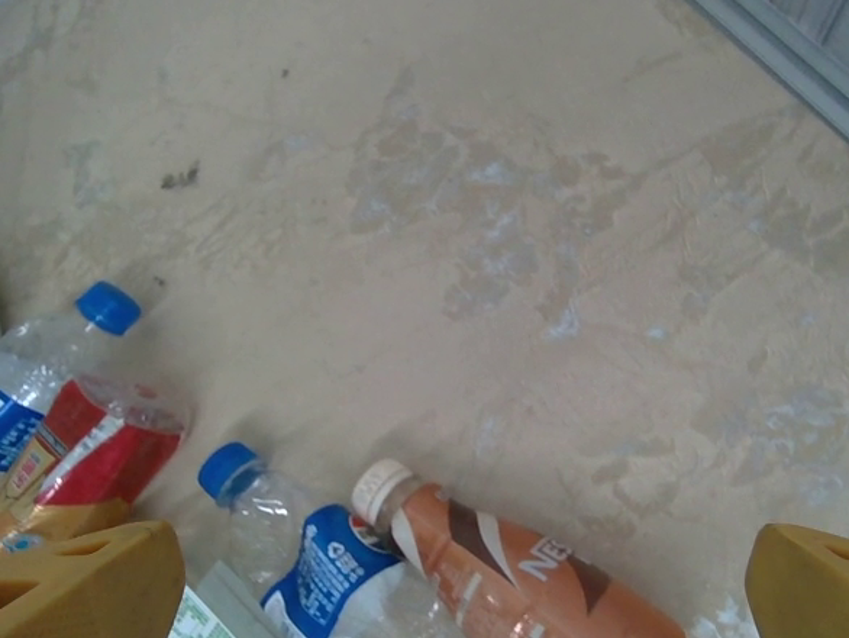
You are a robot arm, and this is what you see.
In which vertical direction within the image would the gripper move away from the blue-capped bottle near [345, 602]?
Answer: up
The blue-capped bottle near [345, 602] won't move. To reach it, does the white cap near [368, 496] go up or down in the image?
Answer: down
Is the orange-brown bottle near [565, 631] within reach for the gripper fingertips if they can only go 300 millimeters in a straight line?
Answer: yes
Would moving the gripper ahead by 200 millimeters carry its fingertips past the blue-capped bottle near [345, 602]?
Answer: yes
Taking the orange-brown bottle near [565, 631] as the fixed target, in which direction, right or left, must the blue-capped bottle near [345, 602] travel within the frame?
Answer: right
